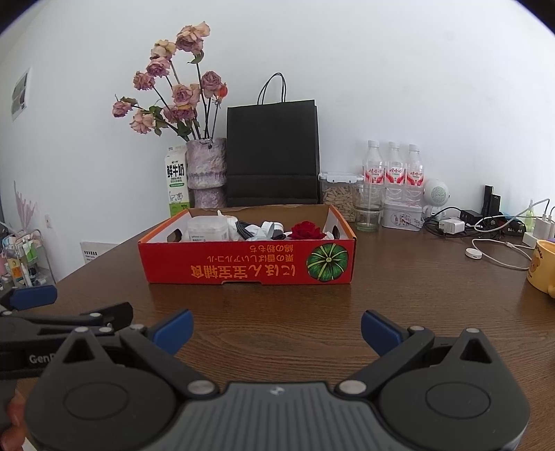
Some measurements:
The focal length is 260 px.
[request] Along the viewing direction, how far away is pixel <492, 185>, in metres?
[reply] It's 0.619 metres away.
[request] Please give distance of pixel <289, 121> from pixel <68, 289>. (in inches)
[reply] Looks like 25.2 inches.
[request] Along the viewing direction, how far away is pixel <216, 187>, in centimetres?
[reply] 73.5 centimetres or so.
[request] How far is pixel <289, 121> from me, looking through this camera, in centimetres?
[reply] I'd say 61.2 centimetres.
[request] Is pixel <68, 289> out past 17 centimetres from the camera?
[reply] Yes
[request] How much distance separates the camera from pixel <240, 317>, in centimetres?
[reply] Somewhere near 30.9 centimetres.
